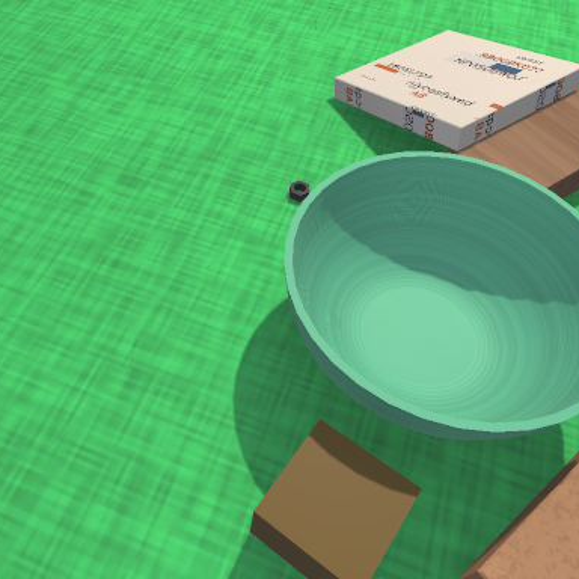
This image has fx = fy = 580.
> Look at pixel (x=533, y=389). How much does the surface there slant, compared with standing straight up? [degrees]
38
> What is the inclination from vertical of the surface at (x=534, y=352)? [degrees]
40
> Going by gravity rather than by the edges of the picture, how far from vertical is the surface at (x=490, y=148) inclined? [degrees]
90
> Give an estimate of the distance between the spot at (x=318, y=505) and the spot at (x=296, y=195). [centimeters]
16.1
